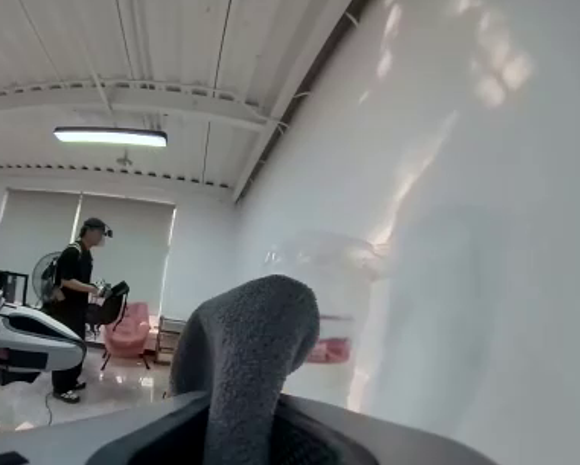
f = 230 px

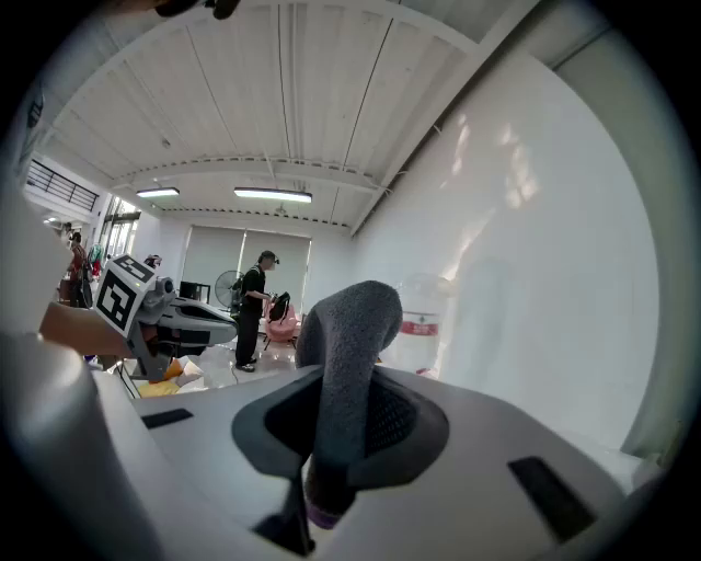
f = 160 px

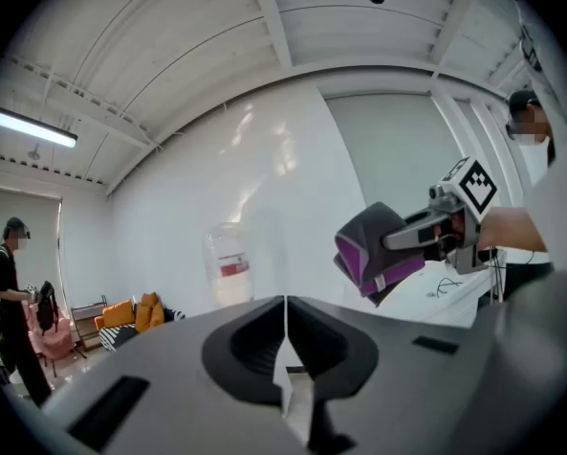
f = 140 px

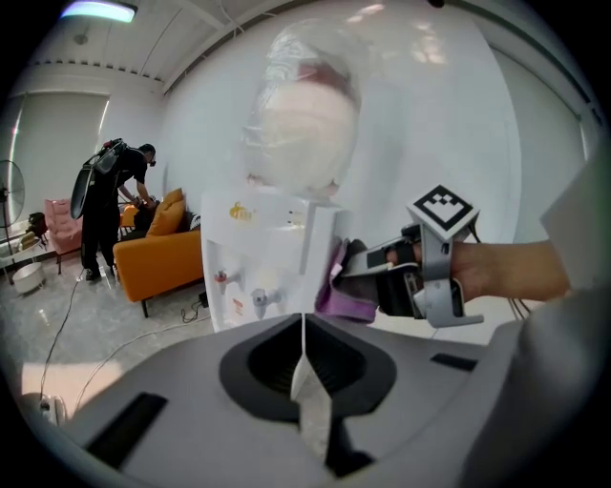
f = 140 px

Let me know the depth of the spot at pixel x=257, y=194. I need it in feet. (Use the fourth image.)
0.7 ft
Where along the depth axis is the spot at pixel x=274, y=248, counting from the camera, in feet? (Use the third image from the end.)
12.9 ft
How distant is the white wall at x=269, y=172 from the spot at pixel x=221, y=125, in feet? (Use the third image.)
3.0 ft
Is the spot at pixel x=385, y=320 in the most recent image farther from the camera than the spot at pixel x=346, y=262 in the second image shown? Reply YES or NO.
NO
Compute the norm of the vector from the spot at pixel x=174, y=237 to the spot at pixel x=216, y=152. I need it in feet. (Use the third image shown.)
3.3 ft
